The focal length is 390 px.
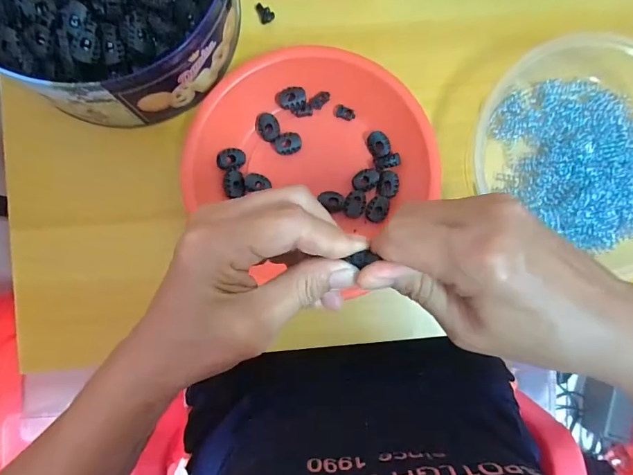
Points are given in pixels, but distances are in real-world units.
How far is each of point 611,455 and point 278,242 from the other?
780 mm

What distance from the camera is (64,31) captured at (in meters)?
0.259

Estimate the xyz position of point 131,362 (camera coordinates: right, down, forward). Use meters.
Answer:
(-0.097, 0.066, 0.204)

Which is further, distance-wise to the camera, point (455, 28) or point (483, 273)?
point (455, 28)

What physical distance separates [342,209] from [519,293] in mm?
175

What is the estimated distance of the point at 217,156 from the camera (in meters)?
0.309

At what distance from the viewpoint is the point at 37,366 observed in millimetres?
330

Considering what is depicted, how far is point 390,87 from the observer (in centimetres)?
31.0

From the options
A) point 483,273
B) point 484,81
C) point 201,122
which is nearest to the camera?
point 483,273

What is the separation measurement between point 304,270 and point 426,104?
0.217 metres

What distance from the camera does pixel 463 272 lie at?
166 millimetres

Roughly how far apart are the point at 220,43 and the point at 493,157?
24.1 centimetres

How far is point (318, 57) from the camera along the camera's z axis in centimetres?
31.1

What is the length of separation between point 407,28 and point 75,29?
0.840 ft

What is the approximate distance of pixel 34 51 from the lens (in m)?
0.267

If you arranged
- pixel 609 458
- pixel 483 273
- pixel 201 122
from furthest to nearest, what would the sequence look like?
pixel 609 458 → pixel 201 122 → pixel 483 273

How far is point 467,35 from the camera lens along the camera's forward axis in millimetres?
332

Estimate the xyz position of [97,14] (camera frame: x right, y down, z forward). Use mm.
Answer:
(-148, -151, 263)

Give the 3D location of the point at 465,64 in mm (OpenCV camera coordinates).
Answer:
(128, -148, 333)

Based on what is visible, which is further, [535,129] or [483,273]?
[535,129]

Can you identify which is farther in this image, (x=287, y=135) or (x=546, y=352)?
(x=287, y=135)

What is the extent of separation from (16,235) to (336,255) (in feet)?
0.927

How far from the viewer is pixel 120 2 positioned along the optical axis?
0.868 feet
